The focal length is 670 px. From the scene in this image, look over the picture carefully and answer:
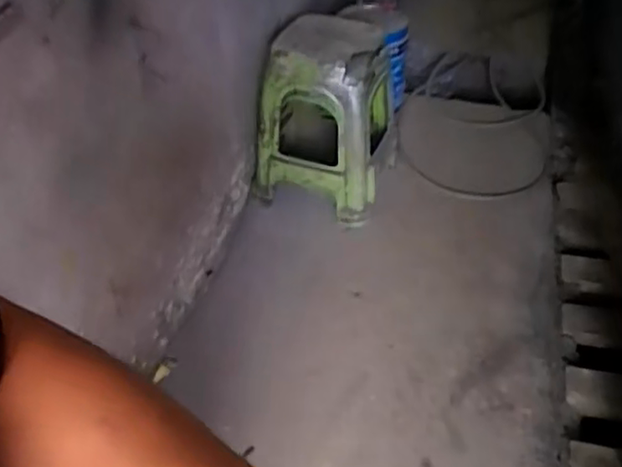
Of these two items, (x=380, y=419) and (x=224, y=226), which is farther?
(x=224, y=226)

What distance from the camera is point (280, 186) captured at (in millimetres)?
1883

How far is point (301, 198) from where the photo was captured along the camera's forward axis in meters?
1.871

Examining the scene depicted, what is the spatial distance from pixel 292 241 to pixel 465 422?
0.652 m

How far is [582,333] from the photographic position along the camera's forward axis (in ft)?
5.592

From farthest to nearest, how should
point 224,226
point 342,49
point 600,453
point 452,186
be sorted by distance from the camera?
point 452,186, point 224,226, point 342,49, point 600,453

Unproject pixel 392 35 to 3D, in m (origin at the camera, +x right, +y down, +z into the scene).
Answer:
(0.243, -0.593, 1.968)

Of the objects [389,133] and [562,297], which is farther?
[389,133]

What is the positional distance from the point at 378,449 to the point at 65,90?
3.237 feet

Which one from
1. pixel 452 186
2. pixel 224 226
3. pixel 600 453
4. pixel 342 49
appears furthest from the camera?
pixel 452 186

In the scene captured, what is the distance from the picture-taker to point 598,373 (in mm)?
1595

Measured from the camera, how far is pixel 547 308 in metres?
1.696

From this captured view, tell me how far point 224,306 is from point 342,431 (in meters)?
0.448

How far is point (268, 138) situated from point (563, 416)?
101.3cm

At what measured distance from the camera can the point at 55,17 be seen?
3.224 feet

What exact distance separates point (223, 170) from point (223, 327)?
40.7 centimetres

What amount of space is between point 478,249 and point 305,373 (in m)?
0.638

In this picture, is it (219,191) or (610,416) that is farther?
(219,191)

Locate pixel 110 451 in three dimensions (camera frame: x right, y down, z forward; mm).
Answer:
(-94, 101, 320)

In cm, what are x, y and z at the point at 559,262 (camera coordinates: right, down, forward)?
(70.1, 8.0, 184.5)

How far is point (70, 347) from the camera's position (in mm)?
366

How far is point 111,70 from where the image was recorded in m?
1.078

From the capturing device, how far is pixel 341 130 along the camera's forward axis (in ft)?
5.715
